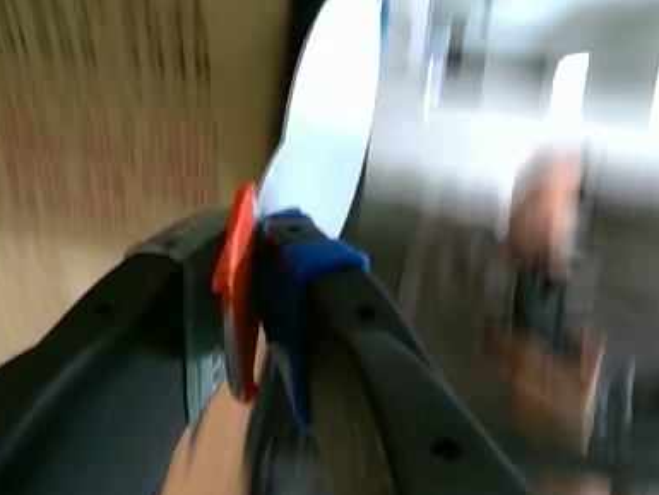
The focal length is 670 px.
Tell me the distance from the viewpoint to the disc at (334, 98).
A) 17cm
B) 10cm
A
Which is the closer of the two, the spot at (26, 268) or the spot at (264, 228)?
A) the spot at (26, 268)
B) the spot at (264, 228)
B
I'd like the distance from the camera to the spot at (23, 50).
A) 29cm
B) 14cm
B
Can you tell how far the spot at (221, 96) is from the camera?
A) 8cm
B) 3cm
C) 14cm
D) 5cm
C
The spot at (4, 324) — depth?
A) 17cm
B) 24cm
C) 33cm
B
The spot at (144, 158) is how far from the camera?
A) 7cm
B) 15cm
B
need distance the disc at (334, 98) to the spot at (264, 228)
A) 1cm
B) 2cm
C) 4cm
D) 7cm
D
